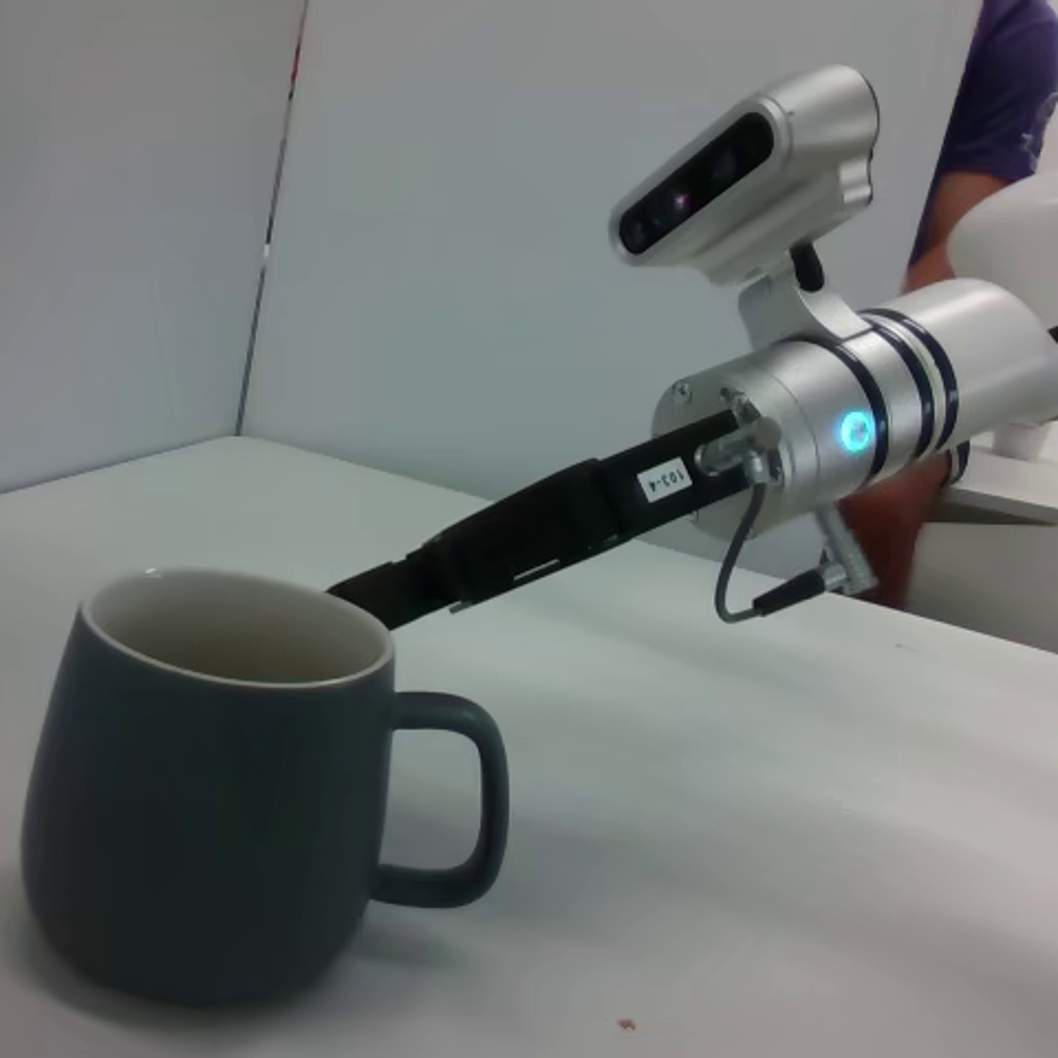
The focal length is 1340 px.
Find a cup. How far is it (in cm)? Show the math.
Position in the image: (208, 805)
Endpoints: (230, 1000), (312, 591)
Size in the image = sqrt((312 - 230)^2 + (1000 - 591)^2) = 417 px
Actual size: about 10.2 cm
Distance = focal length * actual size / size in the image = 1340 * 10.2 / 417 = 32.8 cm
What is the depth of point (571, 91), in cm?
81.7
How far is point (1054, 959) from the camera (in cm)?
42.3
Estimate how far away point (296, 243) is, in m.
0.90
